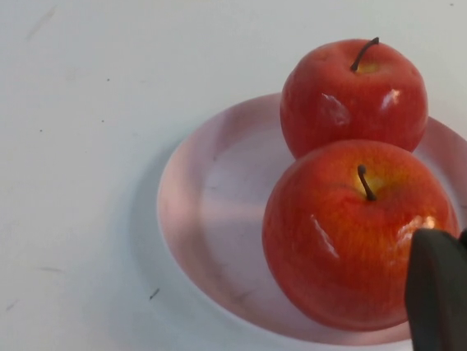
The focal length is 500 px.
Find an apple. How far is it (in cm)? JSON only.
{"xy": [340, 223], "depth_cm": 18.2}
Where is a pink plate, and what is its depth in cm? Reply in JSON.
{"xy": [222, 174], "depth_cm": 29.6}
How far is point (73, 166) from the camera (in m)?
0.307
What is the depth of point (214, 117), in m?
0.319
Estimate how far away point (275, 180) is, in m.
0.297
